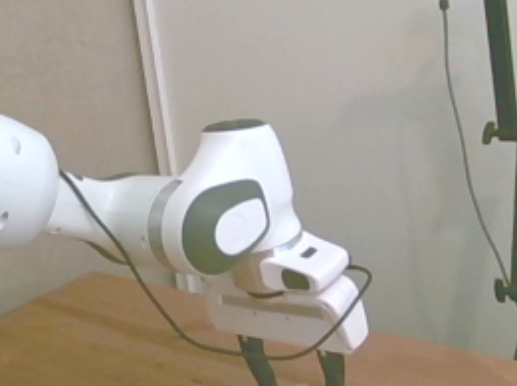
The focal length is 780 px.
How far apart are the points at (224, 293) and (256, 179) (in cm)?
18.5
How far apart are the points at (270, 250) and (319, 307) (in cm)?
8.0
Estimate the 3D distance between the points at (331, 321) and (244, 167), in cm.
18.5
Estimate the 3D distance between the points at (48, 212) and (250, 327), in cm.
35.9
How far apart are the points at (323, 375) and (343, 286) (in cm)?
11.6
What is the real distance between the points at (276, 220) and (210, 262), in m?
0.104
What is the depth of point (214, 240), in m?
0.716
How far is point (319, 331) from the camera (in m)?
0.818
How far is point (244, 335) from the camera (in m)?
0.908
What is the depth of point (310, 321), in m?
0.821
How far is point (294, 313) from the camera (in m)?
0.832
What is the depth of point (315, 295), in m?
0.789
